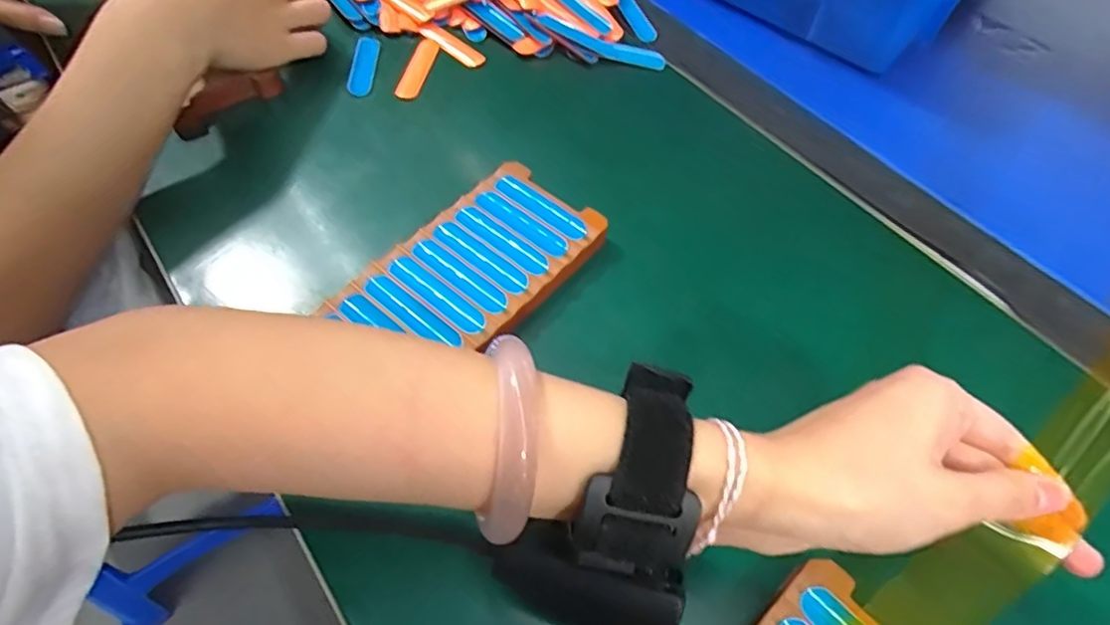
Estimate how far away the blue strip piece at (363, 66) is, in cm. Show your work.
Opposite edges: (370, 36), (356, 97)
Real size ≈ 4.4 cm
Size in pixels = √((370 − 356)² + (97 − 36)²) = 63 px
Focal length ≈ 610 px
Depth = focal length × real size / size in pixels = 610 × 4.4 / 63 = 42.6 cm
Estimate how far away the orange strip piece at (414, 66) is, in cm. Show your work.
Opposite edges: (433, 41), (402, 100)
Real size ≈ 4.7 cm
Size in pixels = √((433 − 402)² + (100 − 41)²) = 67 px
Depth = focal length × real size / size in pixels = 610 × 4.7 / 67 = 42.8 cm
